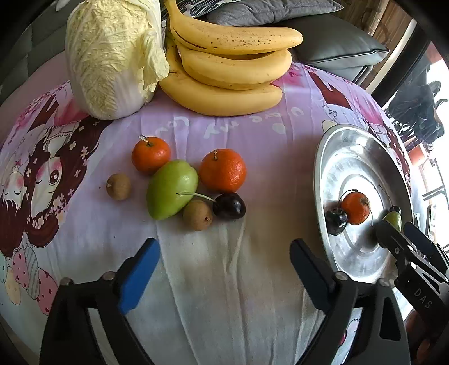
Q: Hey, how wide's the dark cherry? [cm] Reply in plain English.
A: Edge to edge, the dark cherry spans 2.7 centimetres.
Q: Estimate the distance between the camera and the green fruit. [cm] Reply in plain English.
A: The range from the camera to the green fruit is 12.7 centimetres.
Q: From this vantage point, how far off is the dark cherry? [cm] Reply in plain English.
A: Seen from the camera, the dark cherry lies at a depth of 13.8 centimetres.
